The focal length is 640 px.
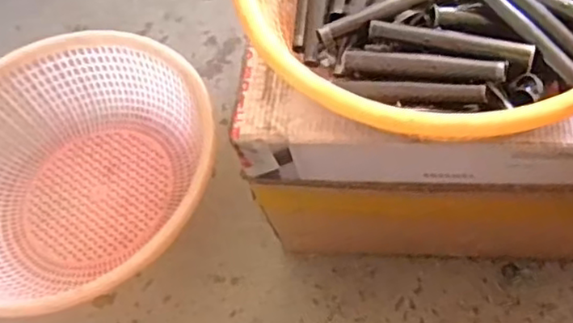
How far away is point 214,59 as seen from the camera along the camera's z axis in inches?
43.08

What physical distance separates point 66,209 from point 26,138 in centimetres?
13.4

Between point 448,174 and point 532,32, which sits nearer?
point 532,32

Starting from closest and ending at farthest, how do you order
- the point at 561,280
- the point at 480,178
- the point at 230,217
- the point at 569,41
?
the point at 569,41 < the point at 480,178 < the point at 561,280 < the point at 230,217

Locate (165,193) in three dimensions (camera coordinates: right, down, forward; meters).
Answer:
(-0.172, 0.045, 0.990)

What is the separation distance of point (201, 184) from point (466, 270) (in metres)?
0.37

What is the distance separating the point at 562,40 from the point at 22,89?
2.619 ft

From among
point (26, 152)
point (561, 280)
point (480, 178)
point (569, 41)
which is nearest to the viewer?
point (569, 41)

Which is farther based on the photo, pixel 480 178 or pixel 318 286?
pixel 318 286

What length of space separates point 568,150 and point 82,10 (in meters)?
0.90

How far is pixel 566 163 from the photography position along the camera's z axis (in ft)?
2.00

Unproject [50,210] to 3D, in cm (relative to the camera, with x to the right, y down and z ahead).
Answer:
(-33.3, 6.8, 100.1)

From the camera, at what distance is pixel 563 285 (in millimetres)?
799

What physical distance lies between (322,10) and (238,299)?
433 millimetres

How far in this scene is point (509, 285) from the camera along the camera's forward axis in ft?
2.68

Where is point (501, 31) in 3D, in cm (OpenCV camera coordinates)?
(20.7, -12.4, 58.2)

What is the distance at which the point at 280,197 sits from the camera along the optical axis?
87.9 centimetres

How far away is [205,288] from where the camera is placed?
90.6 centimetres

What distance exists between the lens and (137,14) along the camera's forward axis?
3.814 ft

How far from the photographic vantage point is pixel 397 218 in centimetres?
85.2

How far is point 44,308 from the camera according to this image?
0.81 meters

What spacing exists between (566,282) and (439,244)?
173mm

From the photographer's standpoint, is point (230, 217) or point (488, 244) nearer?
point (488, 244)
